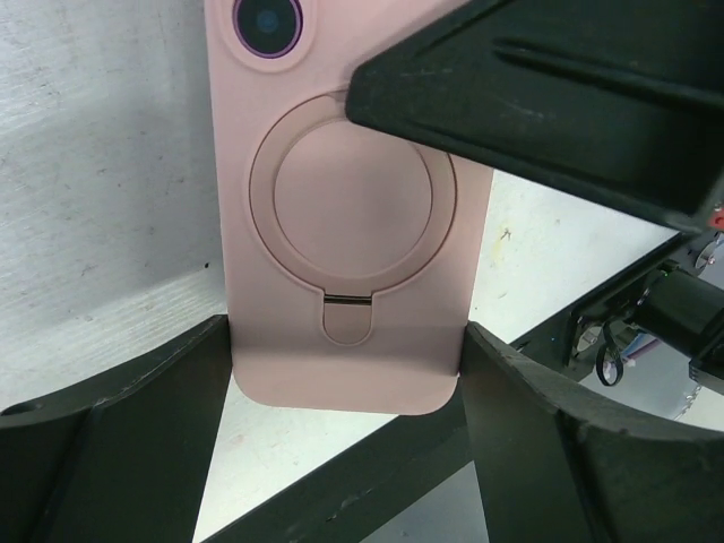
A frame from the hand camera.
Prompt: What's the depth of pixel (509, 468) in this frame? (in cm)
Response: 9.6 cm.

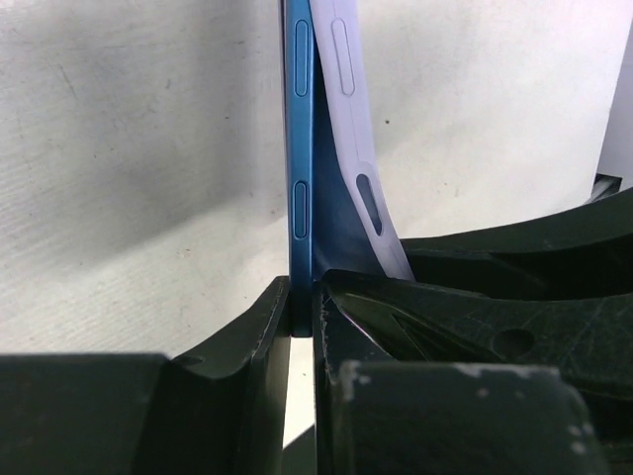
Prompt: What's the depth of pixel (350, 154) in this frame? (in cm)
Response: 11.0 cm.

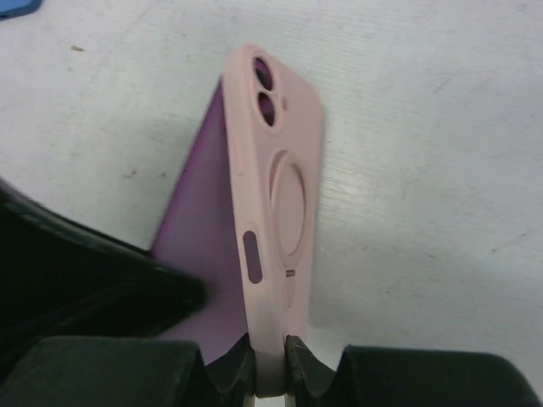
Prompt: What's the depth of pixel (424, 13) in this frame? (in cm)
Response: 18.5 cm.

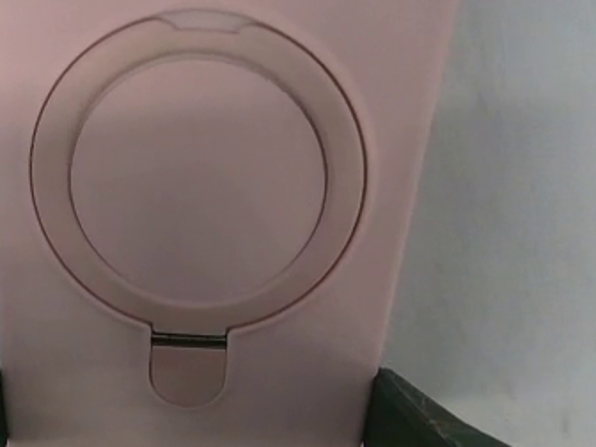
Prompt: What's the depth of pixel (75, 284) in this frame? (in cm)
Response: 11.8 cm.

